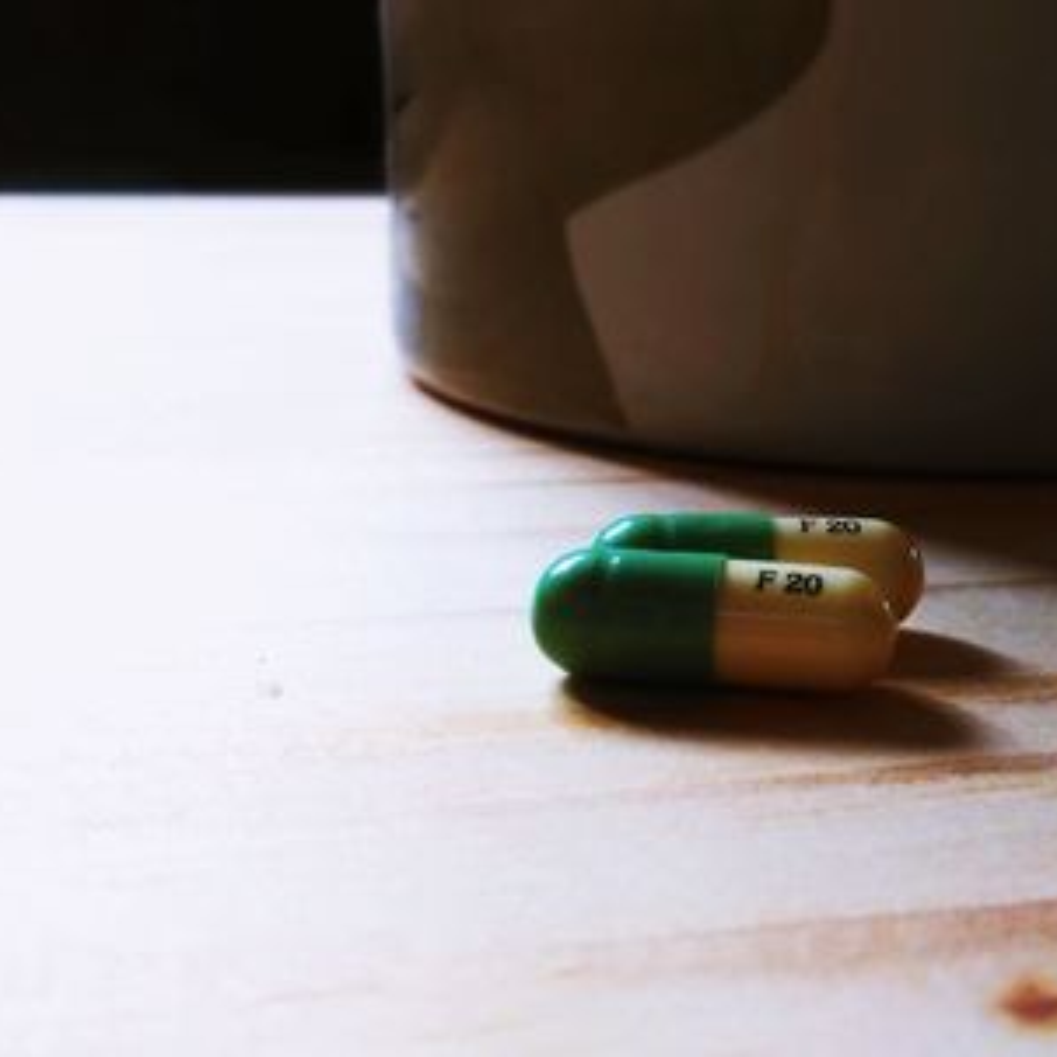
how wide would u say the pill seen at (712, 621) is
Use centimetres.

About 0.5 cm across.

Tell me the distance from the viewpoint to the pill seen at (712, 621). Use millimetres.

It's roughly 149 mm from the lens.

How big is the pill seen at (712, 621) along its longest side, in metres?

It's about 0.016 m long.

